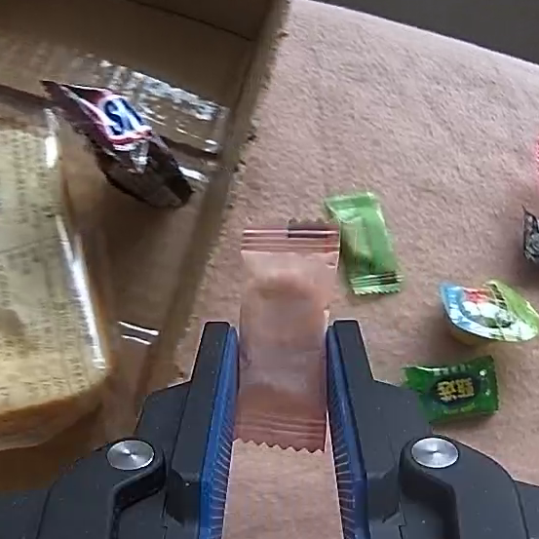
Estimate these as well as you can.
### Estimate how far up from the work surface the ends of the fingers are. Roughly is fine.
9 centimetres

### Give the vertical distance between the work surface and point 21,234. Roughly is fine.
4 centimetres

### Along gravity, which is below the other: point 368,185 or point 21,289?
Point 368,185

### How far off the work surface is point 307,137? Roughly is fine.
0 centimetres

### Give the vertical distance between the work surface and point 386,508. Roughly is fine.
14 centimetres

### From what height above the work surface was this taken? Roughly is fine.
21 centimetres

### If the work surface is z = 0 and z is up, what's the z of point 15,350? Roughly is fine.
4 centimetres

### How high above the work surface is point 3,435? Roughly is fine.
4 centimetres

